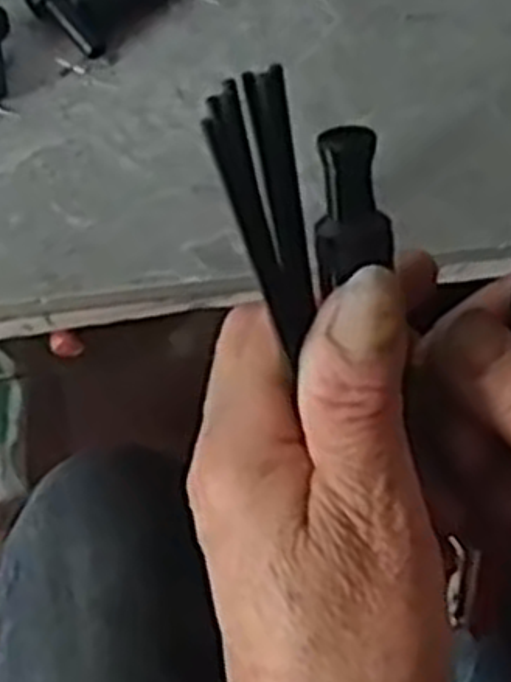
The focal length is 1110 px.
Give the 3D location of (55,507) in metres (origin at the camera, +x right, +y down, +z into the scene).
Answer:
(-0.099, 0.082, 0.545)

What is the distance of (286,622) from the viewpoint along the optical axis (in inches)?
9.76

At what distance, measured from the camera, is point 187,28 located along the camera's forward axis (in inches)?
17.76

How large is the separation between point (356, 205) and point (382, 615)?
0.092m

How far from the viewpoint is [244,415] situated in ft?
0.872

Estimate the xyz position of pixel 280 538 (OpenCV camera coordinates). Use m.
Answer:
(0.005, 0.044, 0.251)

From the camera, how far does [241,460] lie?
0.857 ft

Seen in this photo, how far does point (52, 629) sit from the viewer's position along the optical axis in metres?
0.502

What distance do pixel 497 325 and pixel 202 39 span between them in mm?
221

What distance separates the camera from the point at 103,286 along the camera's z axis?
0.394 meters

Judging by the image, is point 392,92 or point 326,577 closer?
point 326,577

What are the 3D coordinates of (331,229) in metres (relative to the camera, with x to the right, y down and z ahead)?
(0.017, -0.026, 0.258)

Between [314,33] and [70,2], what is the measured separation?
101 mm

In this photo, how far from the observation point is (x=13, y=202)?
40.3 cm

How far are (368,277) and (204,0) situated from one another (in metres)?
0.256

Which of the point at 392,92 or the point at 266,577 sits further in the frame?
the point at 392,92

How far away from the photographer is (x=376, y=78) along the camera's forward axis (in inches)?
17.55

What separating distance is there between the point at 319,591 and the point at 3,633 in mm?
318

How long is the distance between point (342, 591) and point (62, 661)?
0.280m

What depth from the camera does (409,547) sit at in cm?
25.1
